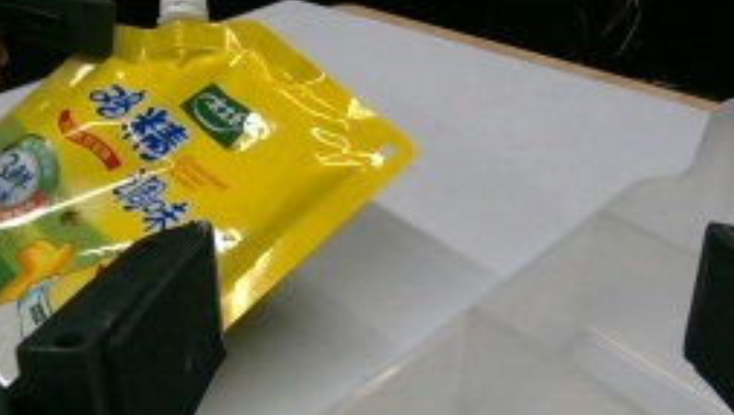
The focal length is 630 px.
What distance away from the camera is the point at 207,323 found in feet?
0.30

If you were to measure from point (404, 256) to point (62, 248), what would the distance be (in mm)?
155

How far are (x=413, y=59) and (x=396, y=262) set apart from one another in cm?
26.3

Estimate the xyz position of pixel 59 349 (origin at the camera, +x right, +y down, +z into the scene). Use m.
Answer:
(-0.030, 0.014, 0.064)

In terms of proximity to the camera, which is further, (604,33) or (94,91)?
(604,33)

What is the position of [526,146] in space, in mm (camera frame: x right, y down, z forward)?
(103, -39, 404)

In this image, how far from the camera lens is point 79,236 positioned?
253 millimetres

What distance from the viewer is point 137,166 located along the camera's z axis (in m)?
0.26

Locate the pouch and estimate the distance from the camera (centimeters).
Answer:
(134,178), 26.1 centimeters

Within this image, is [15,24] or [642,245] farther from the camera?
[15,24]

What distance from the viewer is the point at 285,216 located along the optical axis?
24.5 cm

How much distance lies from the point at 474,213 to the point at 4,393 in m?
0.30

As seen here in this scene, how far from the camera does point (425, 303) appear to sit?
0.29m

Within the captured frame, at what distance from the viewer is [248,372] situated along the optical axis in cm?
26.7

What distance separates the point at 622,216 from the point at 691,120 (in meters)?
0.20

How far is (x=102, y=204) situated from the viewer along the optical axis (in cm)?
25.7

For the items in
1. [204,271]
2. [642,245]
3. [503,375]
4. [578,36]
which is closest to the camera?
[204,271]

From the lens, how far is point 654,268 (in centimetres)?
23.5
